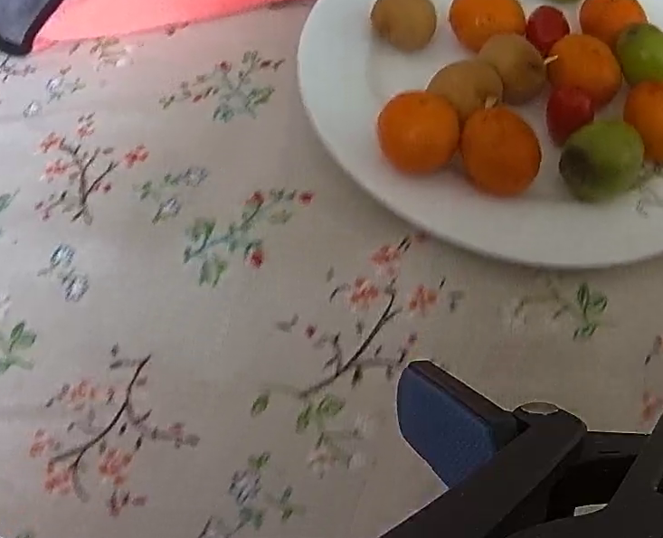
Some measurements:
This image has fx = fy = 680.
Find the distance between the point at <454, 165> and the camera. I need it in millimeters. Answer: Its depth is about 248mm.
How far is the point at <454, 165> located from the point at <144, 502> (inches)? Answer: About 6.3in, straight-line.
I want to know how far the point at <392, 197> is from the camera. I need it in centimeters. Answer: Depth: 23.8cm.
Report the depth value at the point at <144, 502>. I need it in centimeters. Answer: It's roughly 20.0cm from the lens.
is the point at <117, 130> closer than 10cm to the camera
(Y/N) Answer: N
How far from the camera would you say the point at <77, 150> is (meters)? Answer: Its depth is about 0.278m.
